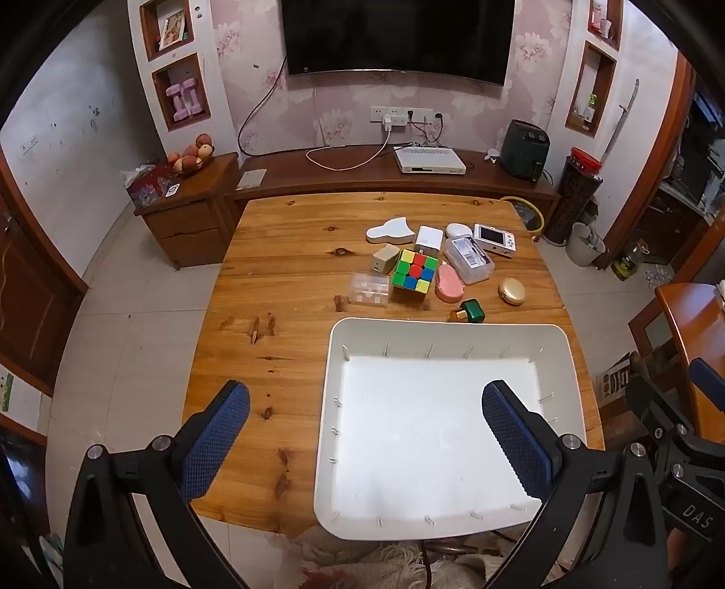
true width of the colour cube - 0.056 m
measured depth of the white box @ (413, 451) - 0.304 m
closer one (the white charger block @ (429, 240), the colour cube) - The colour cube
